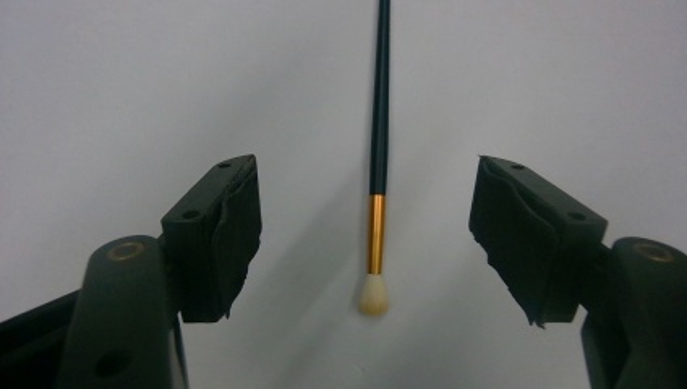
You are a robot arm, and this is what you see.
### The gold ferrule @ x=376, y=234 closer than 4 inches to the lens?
no

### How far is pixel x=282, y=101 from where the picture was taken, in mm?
approximately 165 millimeters

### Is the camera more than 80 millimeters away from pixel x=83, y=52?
yes

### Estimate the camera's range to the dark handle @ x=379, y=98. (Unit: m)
approximately 0.167 meters

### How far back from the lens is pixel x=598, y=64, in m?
approximately 0.178 meters

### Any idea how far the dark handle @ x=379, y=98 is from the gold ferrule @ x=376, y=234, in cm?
approximately 6.4 centimeters

